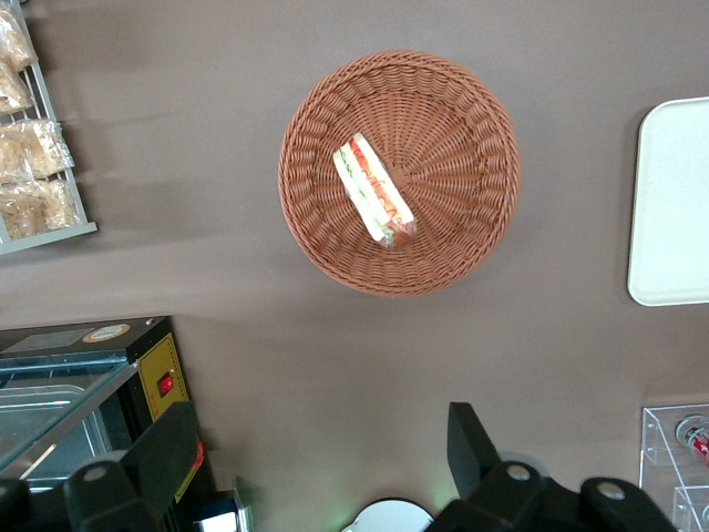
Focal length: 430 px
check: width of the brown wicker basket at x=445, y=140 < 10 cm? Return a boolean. False
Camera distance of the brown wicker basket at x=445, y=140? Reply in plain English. The distance between the camera and the brown wicker basket at x=445, y=140 comes out to 54 cm.
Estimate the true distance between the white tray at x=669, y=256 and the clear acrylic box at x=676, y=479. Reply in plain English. From the white tray at x=669, y=256 to the clear acrylic box at x=676, y=479 it is 36 cm.
